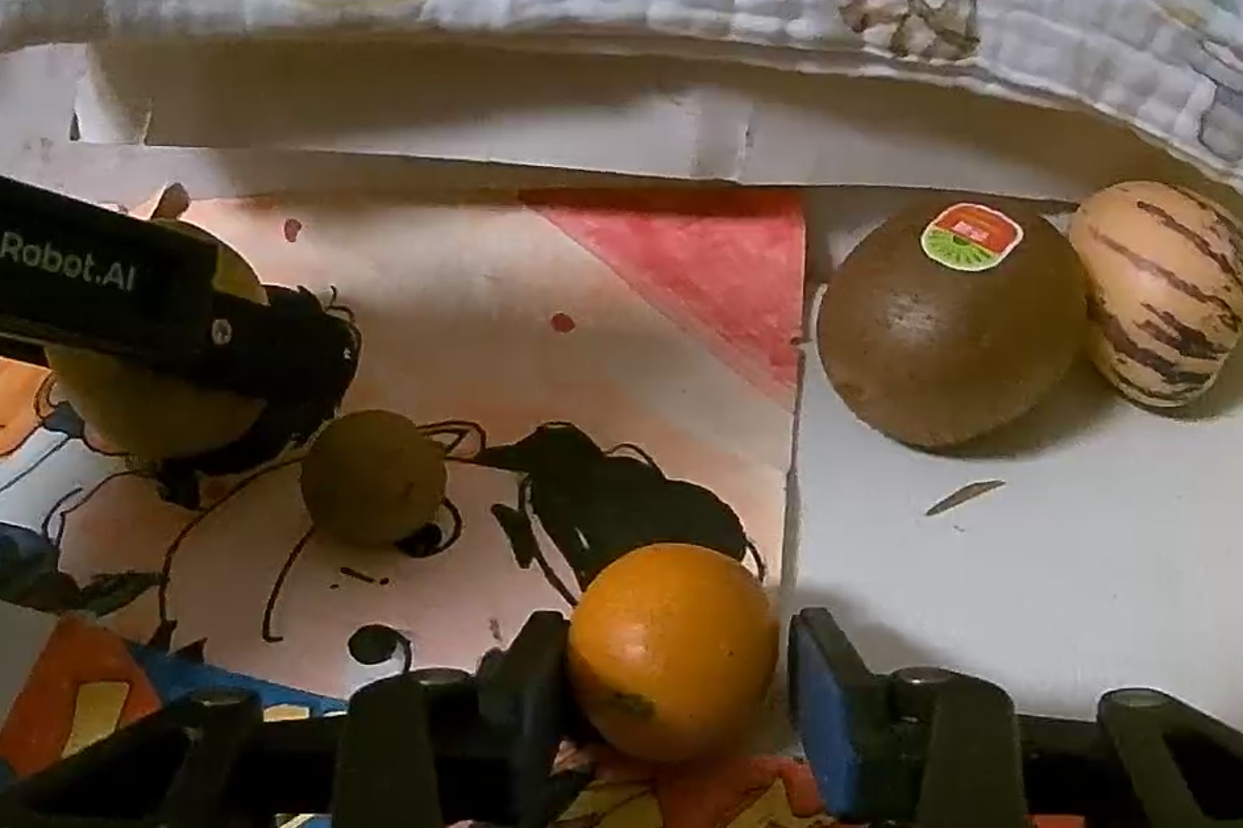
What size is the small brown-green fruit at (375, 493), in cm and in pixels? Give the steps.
True size ≈ 2.8 cm
Opposite edges: (375, 410), (375, 552)
Size in the image = 552 − 410 = 142 px
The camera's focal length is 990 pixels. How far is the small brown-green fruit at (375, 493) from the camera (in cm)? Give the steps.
Depth = focal length × true size / size in the image = 990 × 2.8 / 142 = 19.5 cm
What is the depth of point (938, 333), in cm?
19.2
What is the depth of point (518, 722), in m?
0.101
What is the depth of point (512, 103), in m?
0.234
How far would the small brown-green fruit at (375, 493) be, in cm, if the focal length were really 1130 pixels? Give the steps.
Depth = focal length × true size / size in the image = 1130 × 2.8 / 142 = 22.3 cm
